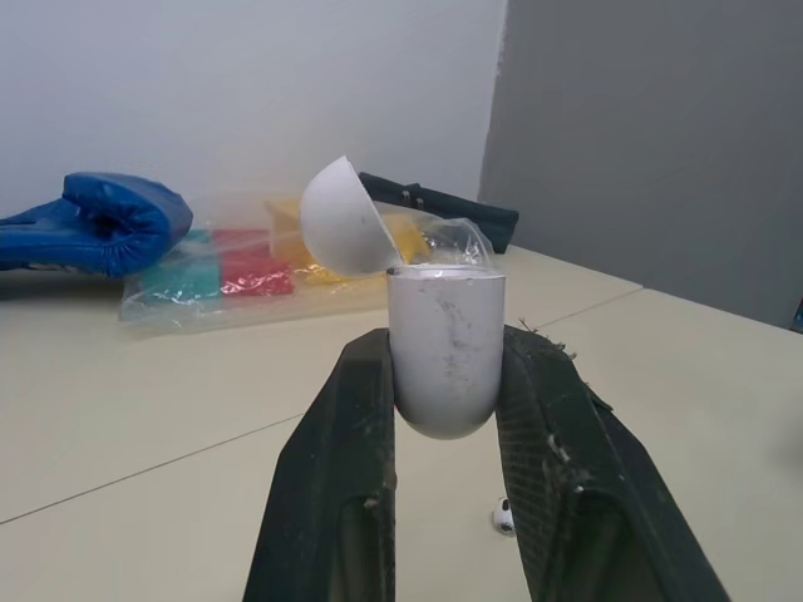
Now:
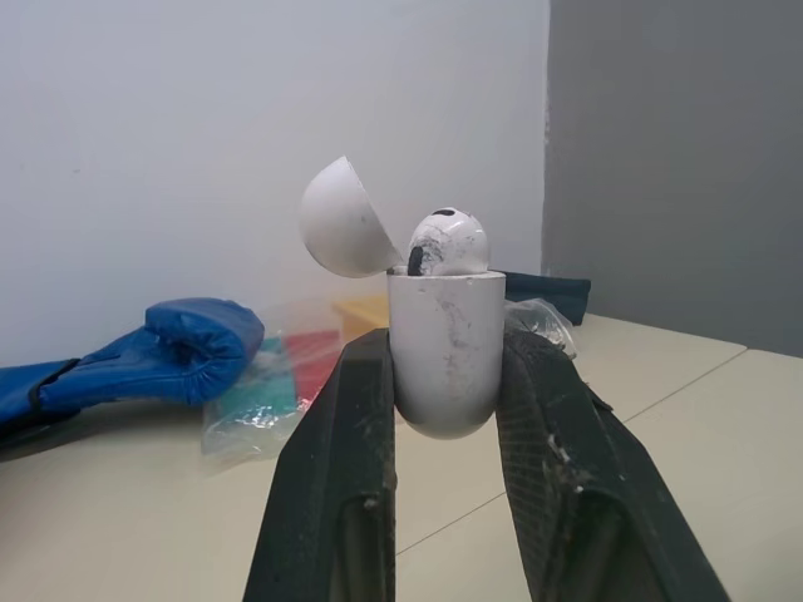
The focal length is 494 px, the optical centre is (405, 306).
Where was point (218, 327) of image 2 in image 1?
[143, 202]
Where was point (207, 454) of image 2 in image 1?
[125, 324]
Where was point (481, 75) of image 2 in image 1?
out of view
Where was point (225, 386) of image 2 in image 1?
[147, 262]
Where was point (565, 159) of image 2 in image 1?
[513, 91]
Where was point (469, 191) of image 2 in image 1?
[416, 108]
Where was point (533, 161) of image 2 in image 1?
[483, 88]
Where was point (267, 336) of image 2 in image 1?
[195, 226]
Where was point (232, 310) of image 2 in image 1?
[160, 191]
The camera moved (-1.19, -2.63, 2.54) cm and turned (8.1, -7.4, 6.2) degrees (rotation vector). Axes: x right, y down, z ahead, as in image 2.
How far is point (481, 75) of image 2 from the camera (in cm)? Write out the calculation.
Match in image 1: out of view, so can't triangulate
Depth by eye ≈ 81.6 cm
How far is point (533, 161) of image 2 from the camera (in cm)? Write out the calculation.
Match in image 1: (483, 88)
Lens distortion: small
With the camera's turn undone = (483, 88) rotated by (-8.1, 7.4, -6.2) degrees = (524, 152)
Disparity in x = 524 - 533 = -9 px, too small to triangulate
Depth by eye ≈ 93.1 cm
